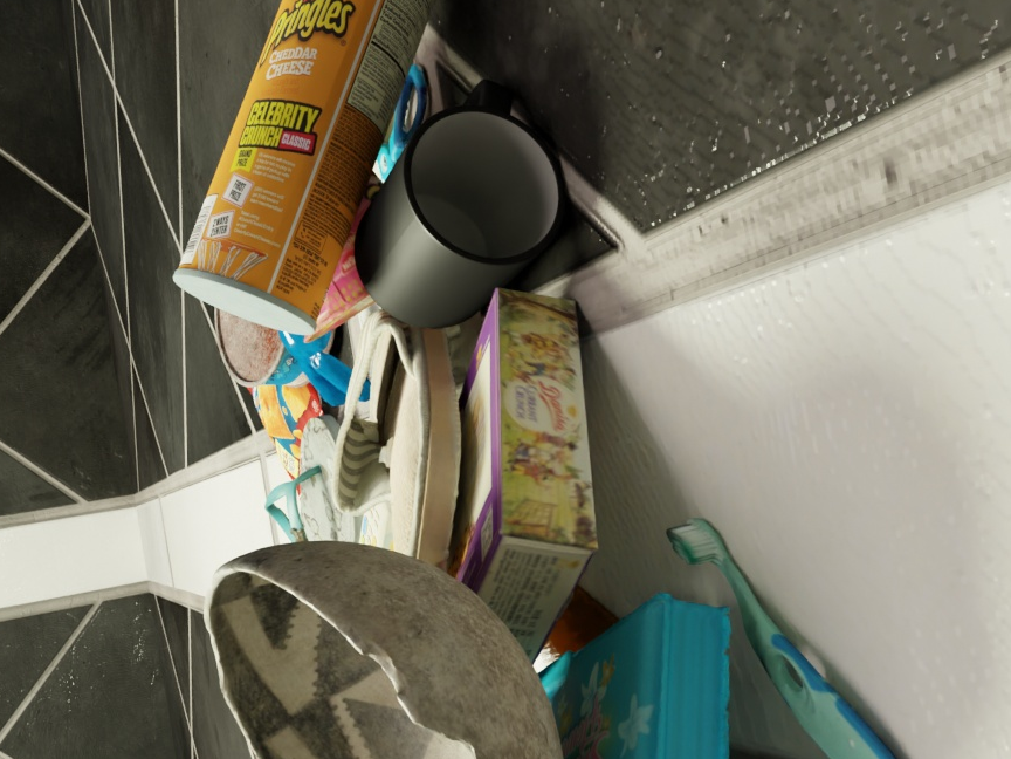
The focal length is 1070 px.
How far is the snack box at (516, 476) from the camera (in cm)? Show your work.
Endpoints: (549, 295), (527, 656)
Actual size: about 16.8 cm
Apparent size = sqrt((549 - 527)^2 + (656 - 295)^2) = 362 px
Depth = focal length * actual size / apparent size = 1070 * 16.8 / 362 = 49.7 cm
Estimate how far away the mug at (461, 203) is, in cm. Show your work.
Endpoints: (367, 293), (541, 134)
Actual size: about 11.5 cm
Apparent size = sqrt((541 - 367)^2 + (293 - 134)^2) = 236 px
Depth = focal length * actual size / apparent size = 1070 * 11.5 / 236 = 52.1 cm
